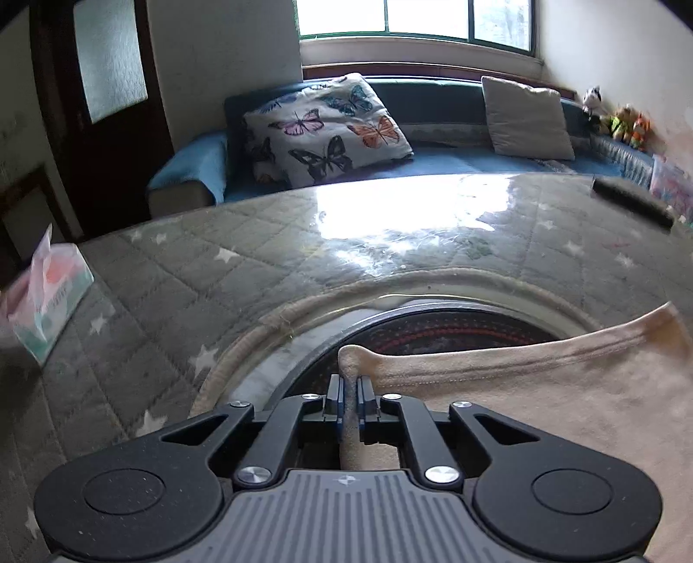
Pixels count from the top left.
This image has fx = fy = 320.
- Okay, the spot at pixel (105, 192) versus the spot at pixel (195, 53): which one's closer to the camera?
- the spot at pixel (195, 53)
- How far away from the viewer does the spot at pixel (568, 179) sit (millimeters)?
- approx. 398 millimeters
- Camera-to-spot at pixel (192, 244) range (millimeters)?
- approx. 299 millimeters
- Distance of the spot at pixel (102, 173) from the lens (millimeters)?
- approx. 1543 millimeters
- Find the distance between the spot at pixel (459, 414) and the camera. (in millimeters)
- approx. 87 millimeters
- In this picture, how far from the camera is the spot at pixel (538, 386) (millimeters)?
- approx. 162 millimeters
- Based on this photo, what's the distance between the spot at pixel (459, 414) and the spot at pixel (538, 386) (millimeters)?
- approx. 110 millimeters
